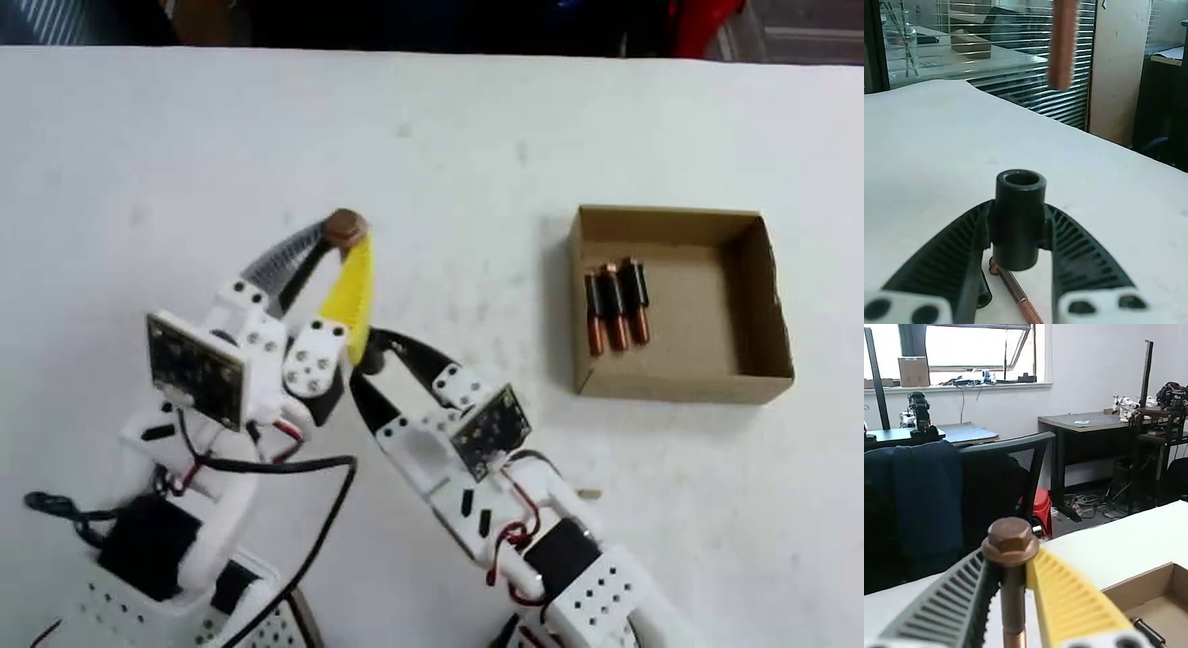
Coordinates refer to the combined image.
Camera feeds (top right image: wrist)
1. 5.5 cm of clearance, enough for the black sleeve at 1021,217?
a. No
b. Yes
b.
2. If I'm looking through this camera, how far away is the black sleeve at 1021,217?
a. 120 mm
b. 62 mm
a.
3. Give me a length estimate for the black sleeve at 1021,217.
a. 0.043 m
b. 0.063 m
a.
